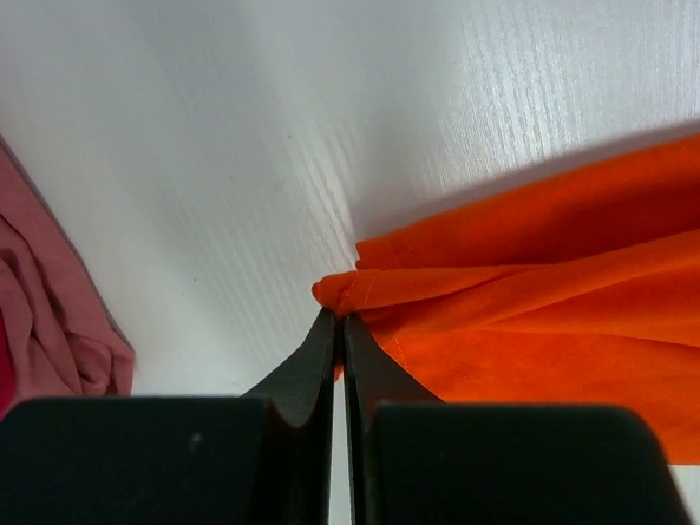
<question>So how far away from us is the pink t-shirt at pixel x=40, y=304 in this picture in cm? Roughly is fine. Number only.</question>
<answer>19</answer>
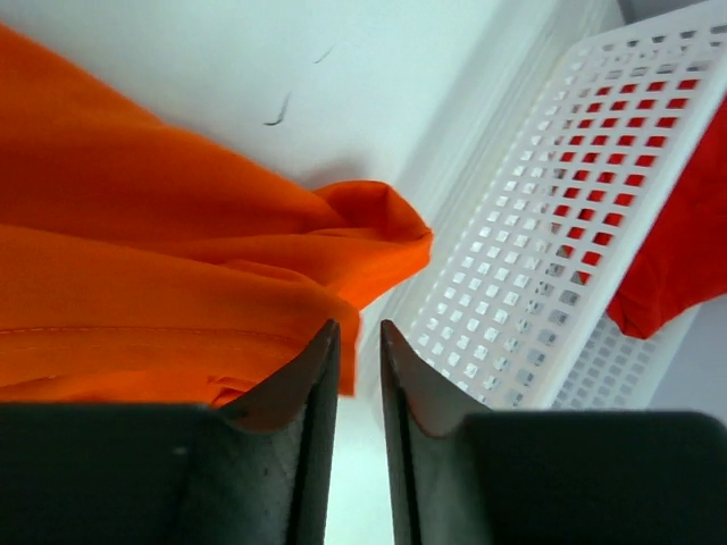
<question>So how far away from us is the orange cloth at pixel x=170, y=284 in this picture in cm? Roughly is fine. Number only.</question>
<answer>14</answer>
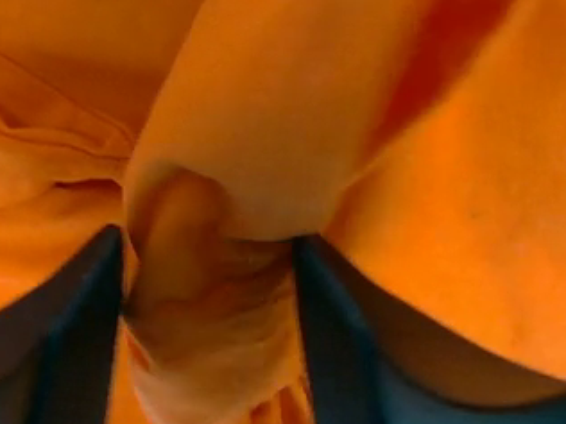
<question>So how far away from us is the surface at x=54, y=390 in this picture in cm? Roughly is fine. Number only.</question>
<answer>8</answer>
